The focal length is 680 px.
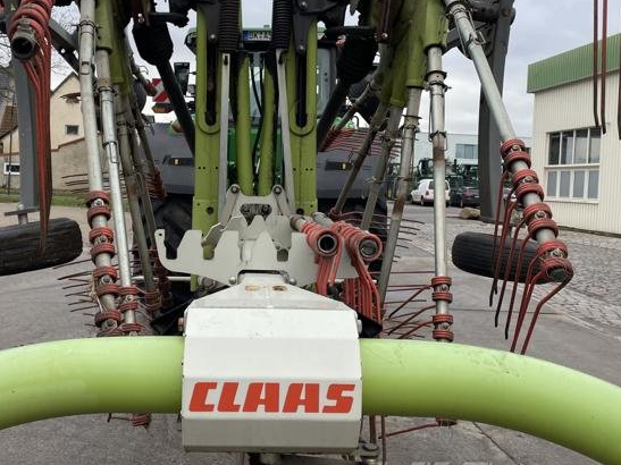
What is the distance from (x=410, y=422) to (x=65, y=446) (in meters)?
2.01

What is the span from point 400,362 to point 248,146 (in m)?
2.50

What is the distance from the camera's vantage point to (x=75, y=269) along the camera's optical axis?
9.54 m

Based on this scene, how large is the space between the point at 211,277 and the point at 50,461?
1.59 m

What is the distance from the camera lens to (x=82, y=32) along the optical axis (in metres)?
2.40

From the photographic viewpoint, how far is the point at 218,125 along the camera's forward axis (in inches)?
136

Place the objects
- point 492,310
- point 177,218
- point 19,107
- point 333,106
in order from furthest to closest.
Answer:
1. point 492,310
2. point 177,218
3. point 333,106
4. point 19,107

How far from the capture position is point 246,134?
3612mm

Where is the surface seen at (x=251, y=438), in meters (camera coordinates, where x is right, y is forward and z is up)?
(-0.10, 1.19, -0.35)

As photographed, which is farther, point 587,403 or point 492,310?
point 492,310

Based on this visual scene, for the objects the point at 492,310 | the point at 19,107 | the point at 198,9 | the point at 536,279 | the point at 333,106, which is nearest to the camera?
the point at 536,279

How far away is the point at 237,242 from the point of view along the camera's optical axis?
8.83 ft

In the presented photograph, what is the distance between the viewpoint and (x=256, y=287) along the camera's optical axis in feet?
5.75

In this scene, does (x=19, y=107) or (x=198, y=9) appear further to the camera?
(x=198, y=9)

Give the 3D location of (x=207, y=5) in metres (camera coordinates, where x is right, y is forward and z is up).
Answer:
(-0.49, 3.15, 1.07)

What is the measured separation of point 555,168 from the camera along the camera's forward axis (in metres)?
21.7

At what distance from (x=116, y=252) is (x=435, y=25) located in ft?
4.91

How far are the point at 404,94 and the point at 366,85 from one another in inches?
36.4

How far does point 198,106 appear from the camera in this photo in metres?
3.40

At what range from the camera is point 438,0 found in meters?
2.64

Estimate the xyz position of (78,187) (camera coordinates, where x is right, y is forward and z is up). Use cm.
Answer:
(-119, 343, 23)

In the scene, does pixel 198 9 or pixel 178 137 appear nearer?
pixel 198 9

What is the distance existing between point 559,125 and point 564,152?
85cm
